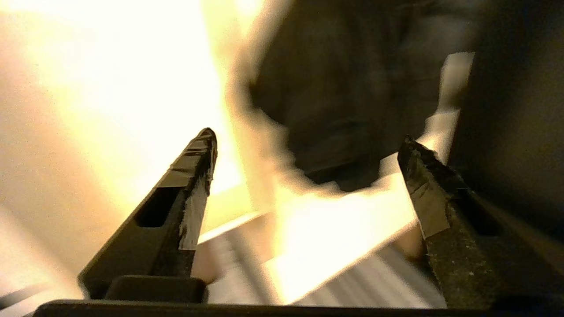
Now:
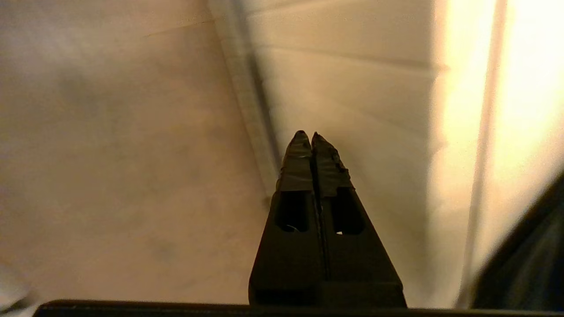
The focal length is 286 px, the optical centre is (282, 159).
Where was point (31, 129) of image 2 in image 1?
out of view
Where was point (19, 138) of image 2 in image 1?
out of view
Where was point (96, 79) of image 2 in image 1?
out of view
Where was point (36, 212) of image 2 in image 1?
out of view
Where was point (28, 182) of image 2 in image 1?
out of view
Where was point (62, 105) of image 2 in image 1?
out of view
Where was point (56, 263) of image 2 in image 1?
out of view
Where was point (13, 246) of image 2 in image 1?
out of view
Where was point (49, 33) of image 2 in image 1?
out of view
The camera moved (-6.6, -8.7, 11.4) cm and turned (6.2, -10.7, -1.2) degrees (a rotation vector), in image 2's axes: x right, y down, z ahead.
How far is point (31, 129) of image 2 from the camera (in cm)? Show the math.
Match in image 1: out of view, so can't triangulate
Depth by eye ~ 39.9 cm
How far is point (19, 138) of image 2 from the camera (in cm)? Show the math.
Match in image 1: out of view, so can't triangulate
Depth by eye ~ 39.7 cm
